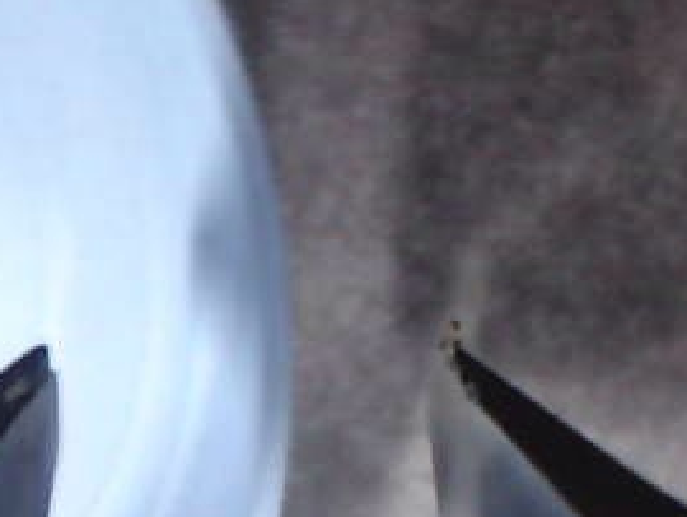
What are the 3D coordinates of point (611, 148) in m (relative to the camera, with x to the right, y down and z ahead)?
(0.030, -0.013, 0.132)

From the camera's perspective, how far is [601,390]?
14.1 centimetres

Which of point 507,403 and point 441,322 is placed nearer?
point 507,403

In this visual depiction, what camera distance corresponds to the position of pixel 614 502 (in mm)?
98

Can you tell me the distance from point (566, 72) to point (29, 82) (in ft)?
0.225

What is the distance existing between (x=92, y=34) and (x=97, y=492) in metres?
0.062

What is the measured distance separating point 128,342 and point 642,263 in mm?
66

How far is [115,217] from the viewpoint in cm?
14.9

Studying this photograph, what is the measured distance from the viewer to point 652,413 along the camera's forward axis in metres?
0.139

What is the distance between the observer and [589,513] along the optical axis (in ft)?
0.315

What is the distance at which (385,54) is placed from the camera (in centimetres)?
13.7

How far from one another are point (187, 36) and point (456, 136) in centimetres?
3.5

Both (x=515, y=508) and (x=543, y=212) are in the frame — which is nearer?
(x=515, y=508)

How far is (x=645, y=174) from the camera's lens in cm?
13.2

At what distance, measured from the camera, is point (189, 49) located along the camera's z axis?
140 mm

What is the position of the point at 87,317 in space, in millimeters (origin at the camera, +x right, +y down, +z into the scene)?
(-34, 8, 153)

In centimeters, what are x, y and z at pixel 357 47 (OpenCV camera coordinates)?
(0.2, -2.6, 13.8)

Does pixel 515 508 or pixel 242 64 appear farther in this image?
pixel 242 64

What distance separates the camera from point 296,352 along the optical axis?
0.502 ft

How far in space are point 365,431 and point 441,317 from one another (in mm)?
20

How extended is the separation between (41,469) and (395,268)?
50 mm
